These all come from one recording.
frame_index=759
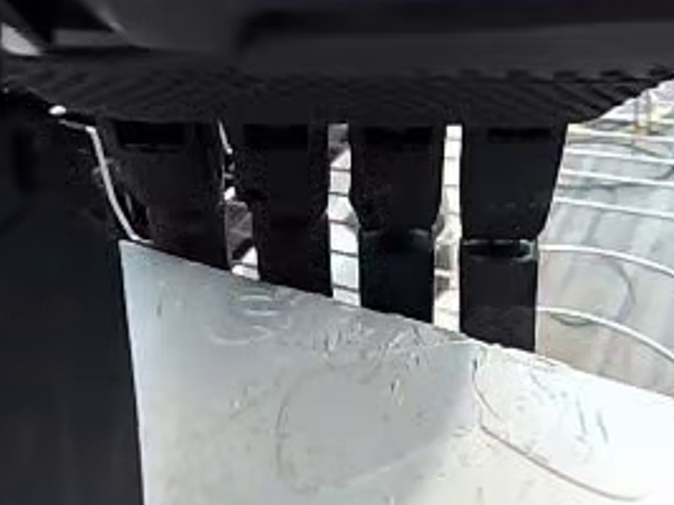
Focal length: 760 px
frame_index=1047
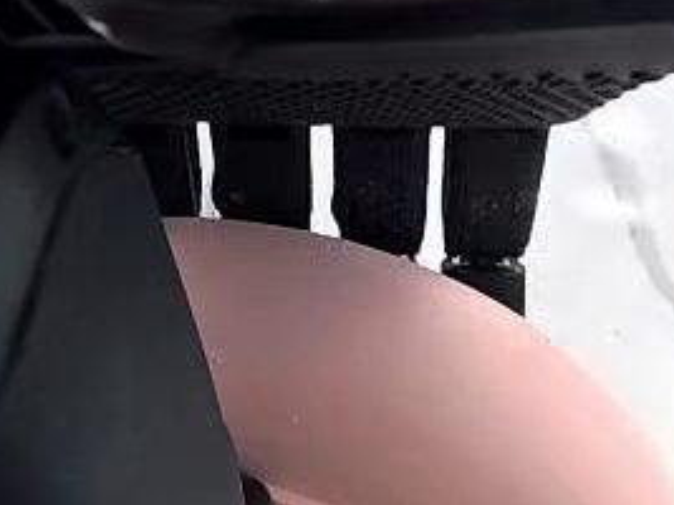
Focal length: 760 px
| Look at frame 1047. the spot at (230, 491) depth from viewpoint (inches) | 3 |
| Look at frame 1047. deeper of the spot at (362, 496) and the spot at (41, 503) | spot at (362, 496) |
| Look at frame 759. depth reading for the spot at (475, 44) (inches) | 3 |
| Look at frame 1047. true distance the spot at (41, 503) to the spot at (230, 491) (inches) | 1 |
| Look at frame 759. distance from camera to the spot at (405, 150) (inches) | 5 |
